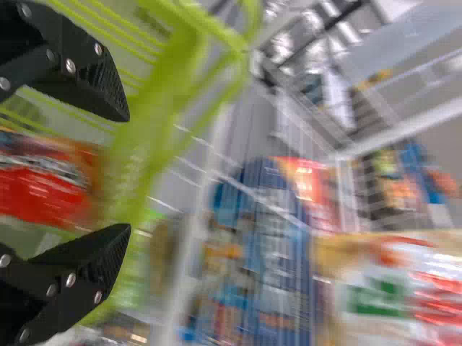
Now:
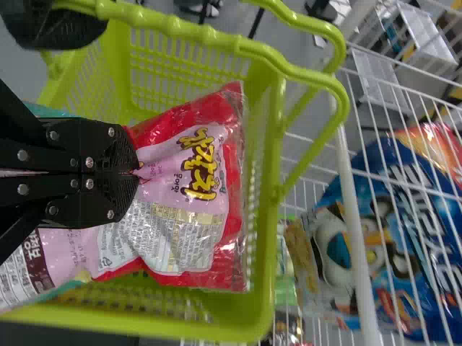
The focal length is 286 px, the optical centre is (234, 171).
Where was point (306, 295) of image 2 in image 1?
[148, 298]
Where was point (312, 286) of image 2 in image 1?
[159, 290]
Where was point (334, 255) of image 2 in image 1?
hidden
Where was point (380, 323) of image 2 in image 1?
[206, 337]
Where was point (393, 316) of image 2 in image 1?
[219, 331]
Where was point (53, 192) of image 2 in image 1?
on the gripper
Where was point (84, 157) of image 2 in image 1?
on the gripper
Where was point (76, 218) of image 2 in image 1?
on the gripper
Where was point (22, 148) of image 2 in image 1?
on the gripper
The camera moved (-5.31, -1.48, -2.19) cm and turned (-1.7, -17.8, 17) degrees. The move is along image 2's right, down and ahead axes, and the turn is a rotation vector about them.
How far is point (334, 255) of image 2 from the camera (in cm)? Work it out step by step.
Same point in image 1: hidden, so can't triangulate
Estimated depth ≈ 41.8 cm
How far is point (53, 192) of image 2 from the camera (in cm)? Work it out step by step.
Same point in image 1: it moves with the camera, so can't triangulate
Estimated depth ≈ 10.4 cm
